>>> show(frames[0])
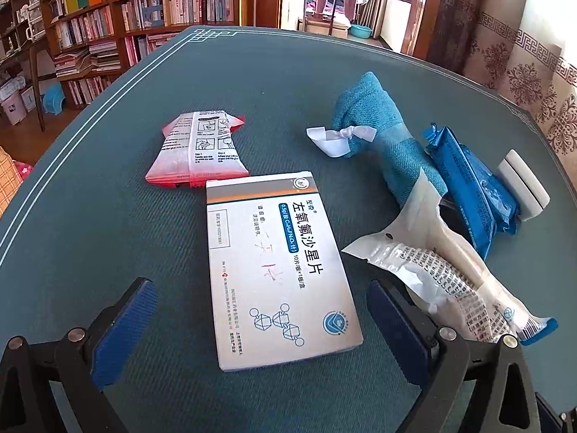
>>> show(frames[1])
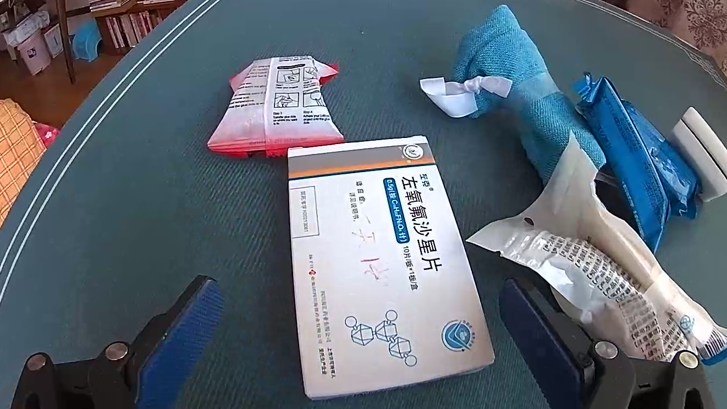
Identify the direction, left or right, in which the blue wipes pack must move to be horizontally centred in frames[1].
Left
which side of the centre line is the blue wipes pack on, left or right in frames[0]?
Right
